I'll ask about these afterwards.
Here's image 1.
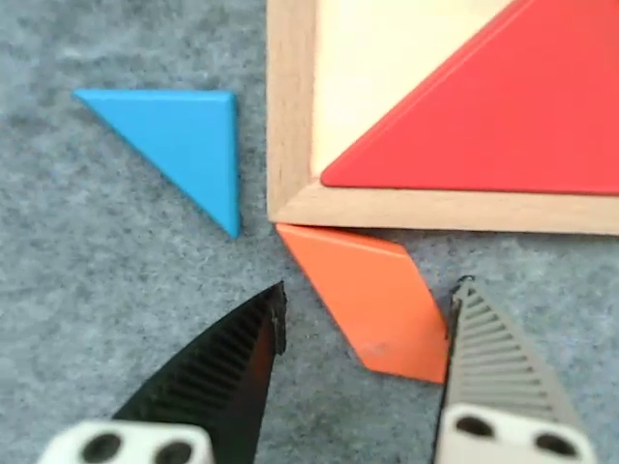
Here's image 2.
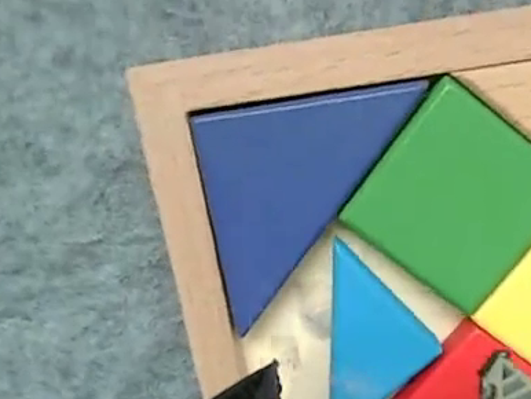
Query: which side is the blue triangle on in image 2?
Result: right
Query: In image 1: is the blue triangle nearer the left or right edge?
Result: left
